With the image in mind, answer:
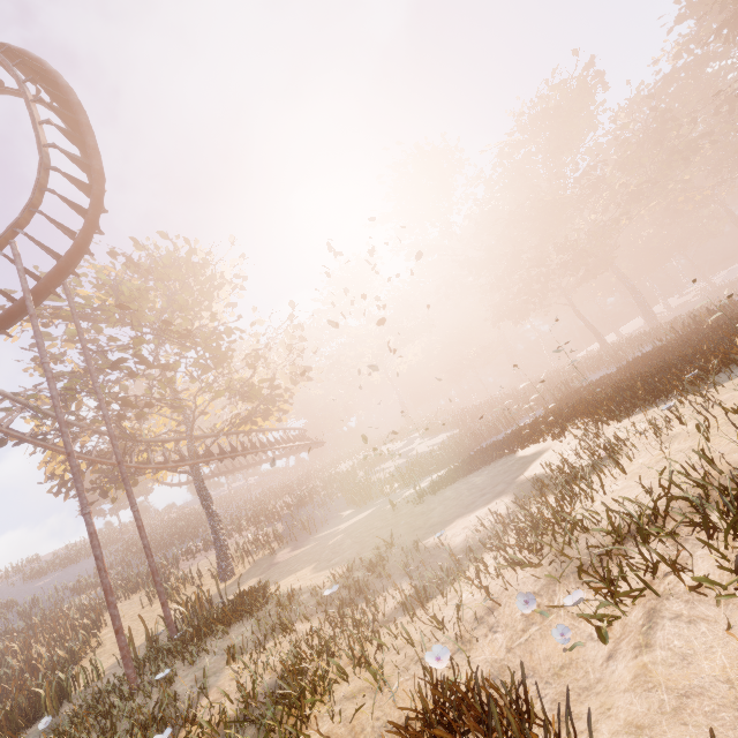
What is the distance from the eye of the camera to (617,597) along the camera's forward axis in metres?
3.17

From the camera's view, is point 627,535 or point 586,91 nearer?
point 627,535

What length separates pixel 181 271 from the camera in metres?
22.2

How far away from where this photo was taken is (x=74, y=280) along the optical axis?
19297 mm

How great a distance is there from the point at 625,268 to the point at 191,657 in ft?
259

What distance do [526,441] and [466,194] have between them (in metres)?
56.9

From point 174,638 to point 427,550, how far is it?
6111mm

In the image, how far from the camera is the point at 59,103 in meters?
12.4

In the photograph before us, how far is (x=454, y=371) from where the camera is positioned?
56500mm

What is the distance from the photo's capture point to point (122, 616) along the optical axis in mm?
20547

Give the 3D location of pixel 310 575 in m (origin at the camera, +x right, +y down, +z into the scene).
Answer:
(-1.62, 5.78, 10.30)

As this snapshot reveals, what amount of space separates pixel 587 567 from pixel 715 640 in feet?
4.28

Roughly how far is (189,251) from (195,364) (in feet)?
23.6

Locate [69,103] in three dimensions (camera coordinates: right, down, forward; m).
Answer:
(-10.13, -9.00, 12.49)

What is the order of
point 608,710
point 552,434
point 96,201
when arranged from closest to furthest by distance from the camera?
point 608,710 < point 552,434 < point 96,201

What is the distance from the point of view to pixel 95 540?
26.6ft

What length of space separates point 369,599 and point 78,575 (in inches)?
1623

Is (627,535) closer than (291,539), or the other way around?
(627,535)

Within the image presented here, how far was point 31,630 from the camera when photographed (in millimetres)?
23453

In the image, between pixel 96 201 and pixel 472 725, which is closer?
pixel 472 725

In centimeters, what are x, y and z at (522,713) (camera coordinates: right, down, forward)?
(114, 255, 274)

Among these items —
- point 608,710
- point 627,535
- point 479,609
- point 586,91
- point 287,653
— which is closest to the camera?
point 608,710

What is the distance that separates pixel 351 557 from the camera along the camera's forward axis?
10258 millimetres
